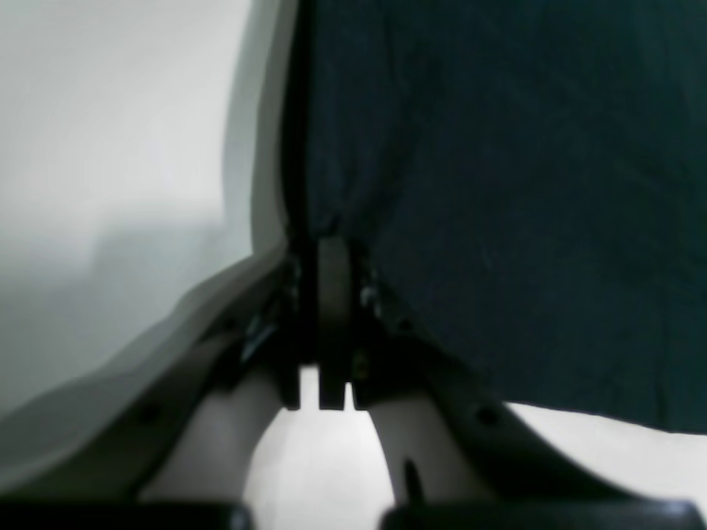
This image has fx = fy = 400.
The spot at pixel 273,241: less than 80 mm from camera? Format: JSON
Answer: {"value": false}
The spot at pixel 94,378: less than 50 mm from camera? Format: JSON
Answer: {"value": false}
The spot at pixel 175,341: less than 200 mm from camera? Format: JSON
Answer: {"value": true}
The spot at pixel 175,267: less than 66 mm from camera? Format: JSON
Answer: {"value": false}
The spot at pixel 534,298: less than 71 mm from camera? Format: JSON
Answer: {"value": false}
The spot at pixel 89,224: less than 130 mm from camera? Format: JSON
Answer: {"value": true}
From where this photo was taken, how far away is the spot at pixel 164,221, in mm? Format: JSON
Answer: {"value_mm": 106}
